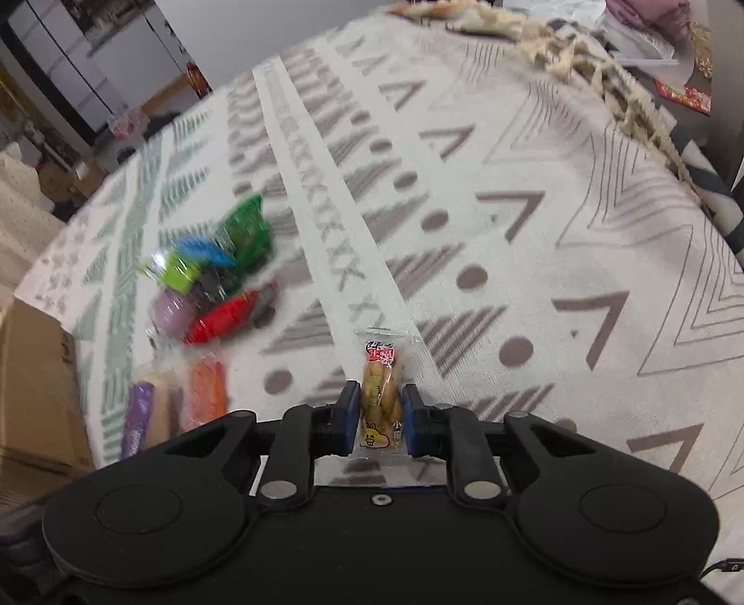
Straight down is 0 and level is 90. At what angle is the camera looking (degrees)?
roughly 30 degrees
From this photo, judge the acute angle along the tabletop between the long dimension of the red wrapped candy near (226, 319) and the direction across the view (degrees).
roughly 38 degrees
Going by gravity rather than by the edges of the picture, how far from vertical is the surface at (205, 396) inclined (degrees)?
roughly 55 degrees
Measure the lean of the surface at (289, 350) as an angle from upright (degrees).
roughly 90 degrees
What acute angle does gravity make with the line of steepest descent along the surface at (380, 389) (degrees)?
roughly 80 degrees
